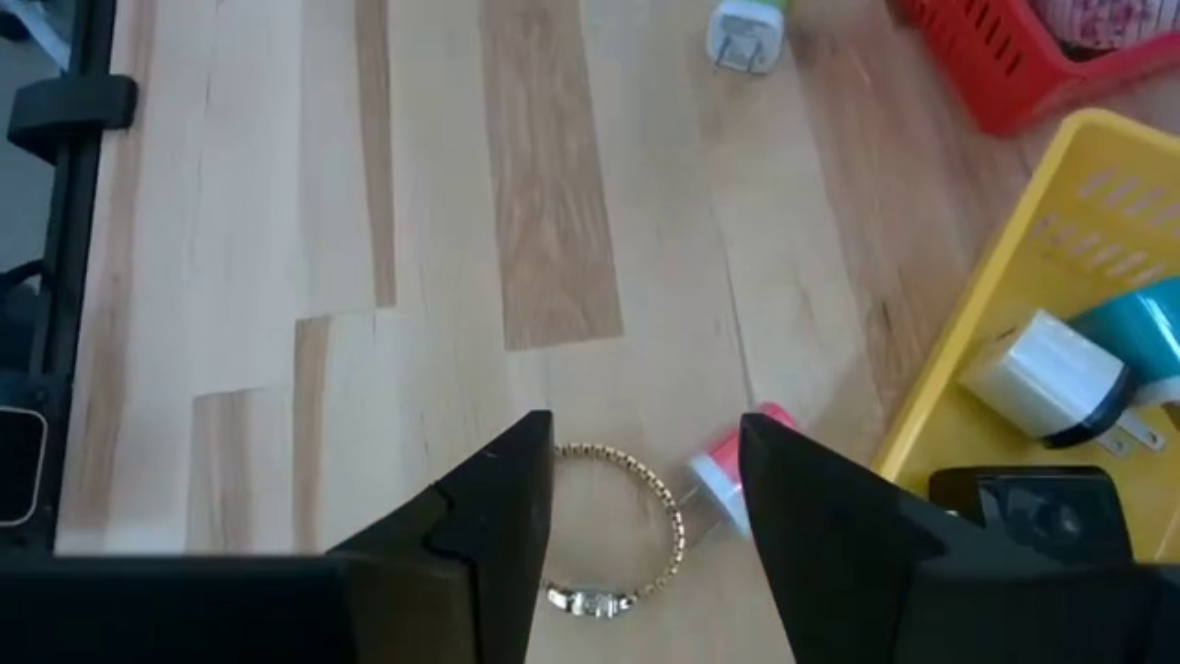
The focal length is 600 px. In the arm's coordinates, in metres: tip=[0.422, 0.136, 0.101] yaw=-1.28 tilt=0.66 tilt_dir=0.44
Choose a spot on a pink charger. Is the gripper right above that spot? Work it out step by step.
Pink charger: at (714, 463)
Where the gripper would land: (657, 476)
Gap right in the picture: about 0.018 m
Gap up in the picture: about 0.002 m
Picture right, in the arm's axes = (cos(yaw), sin(yaw)) = (cos(-1.28), sin(-1.28)) = (0.287, -0.958)
Picture up, in the arm's axes = (-sin(yaw), cos(yaw)) = (0.958, 0.287)
Move = gap right * picture right + gap up * picture up = 0.018 * (0.287, -0.958) + 0.002 * (0.958, 0.287) = (0.007, -0.017) m
Goal = tip + move = (0.422, 0.136) + (0.007, -0.017) = (0.429, 0.119) m
Length of the move = sqrt(0.007^2 + (-0.017)^2) = 0.018 m
Lined up (within 0.02 m)? 0.018 < 0.02, so yes
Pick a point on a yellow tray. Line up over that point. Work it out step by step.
Yellow tray: at (1088, 242)
Where the gripper would land: (657, 476)
Gap right in the picture: about 0.149 m
Gap up in the picture: about 0.075 m
Picture right, in the arm's axes = (cos(yaw), sin(yaw)) = (cos(-1.28), sin(-1.28)) = (0.287, -0.958)
Picture up, in the arm's axes = (-sin(yaw), cos(yaw)) = (0.958, 0.287)
Move = gap right * picture right + gap up * picture up = 0.149 * (0.287, -0.958) + 0.075 * (0.958, 0.287) = (0.115, -0.121) m
Goal = tip + move = (0.422, 0.136) + (0.115, -0.121) = (0.537, 0.015) m
Length of the move = sqrt(0.115^2 + (-0.121)^2) = 0.167 m
Already lined up (within 0.02 m)? 0.167 >= 0.02, so no
